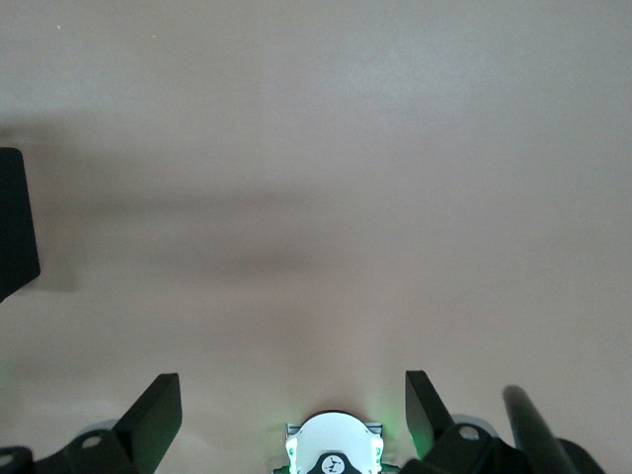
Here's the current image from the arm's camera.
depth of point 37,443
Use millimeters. 792
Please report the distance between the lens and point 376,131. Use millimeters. 591
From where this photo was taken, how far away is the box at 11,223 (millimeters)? 599
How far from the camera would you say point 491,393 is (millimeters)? 713
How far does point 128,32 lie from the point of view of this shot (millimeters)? 566
